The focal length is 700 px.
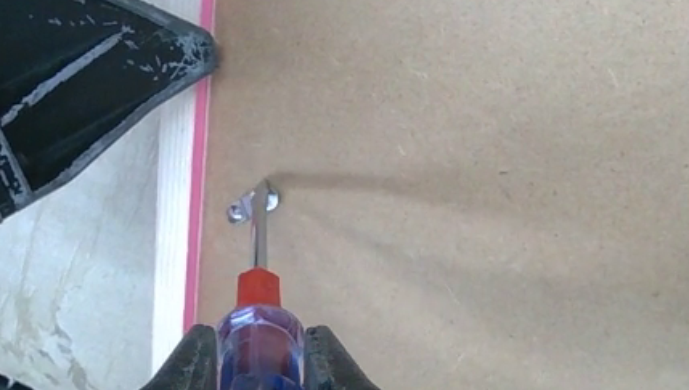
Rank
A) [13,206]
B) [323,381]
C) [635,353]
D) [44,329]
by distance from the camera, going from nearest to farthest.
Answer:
[323,381] < [13,206] < [635,353] < [44,329]

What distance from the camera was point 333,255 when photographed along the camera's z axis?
0.228 m

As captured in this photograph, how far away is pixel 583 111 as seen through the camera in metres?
0.191

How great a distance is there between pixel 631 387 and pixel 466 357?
4.6cm

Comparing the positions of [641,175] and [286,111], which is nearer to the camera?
[641,175]

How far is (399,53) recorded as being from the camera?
0.209 meters

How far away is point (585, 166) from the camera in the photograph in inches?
7.59

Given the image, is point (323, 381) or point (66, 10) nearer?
point (323, 381)

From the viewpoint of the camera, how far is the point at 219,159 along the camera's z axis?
242 millimetres

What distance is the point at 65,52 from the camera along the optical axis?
0.185m

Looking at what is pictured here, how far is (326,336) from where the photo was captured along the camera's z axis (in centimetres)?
13.4

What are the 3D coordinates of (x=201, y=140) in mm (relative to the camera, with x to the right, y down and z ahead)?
(-51, -19, 245)

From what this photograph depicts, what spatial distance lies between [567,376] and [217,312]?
12.5 centimetres

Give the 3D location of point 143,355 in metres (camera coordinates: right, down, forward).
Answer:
(-0.086, 0.069, 0.287)

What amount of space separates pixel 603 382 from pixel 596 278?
0.100 feet

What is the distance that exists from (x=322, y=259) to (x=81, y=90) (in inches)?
3.61

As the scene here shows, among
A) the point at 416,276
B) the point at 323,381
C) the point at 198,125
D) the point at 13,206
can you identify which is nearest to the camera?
the point at 323,381

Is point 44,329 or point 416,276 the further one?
point 44,329

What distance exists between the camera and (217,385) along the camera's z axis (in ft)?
0.410

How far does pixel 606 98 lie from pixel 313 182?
0.287 ft

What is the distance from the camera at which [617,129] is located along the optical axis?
0.188 meters

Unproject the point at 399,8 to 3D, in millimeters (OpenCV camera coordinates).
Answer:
(15, -52, 207)

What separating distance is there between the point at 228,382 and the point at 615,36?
0.130 metres
